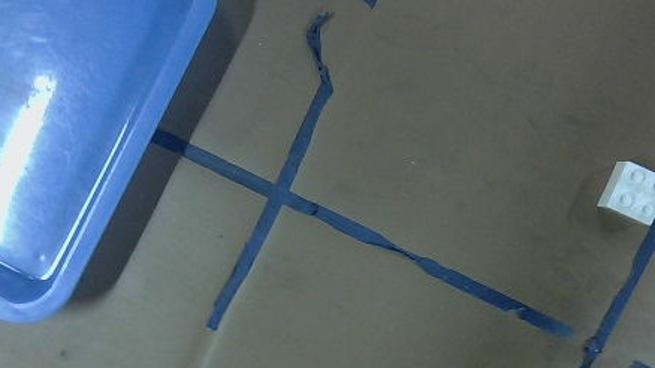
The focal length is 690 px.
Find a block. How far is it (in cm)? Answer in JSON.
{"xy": [637, 189], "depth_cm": 44.1}
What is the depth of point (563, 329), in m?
0.471
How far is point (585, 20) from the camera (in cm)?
44.7
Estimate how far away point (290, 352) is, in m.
0.470
